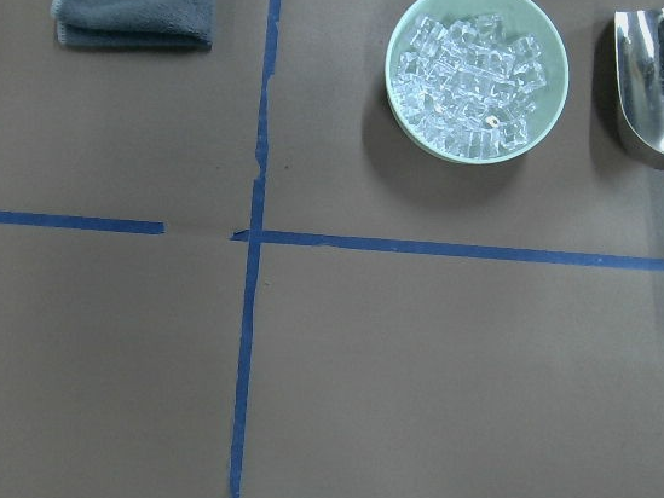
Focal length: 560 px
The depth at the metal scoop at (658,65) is 0.46 m.
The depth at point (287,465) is 0.43 m.
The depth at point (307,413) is 0.44 m.
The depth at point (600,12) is 0.48 m.
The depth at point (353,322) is 0.44 m.
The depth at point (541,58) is 0.43 m.
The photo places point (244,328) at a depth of 0.44 m.
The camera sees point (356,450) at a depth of 0.44 m.
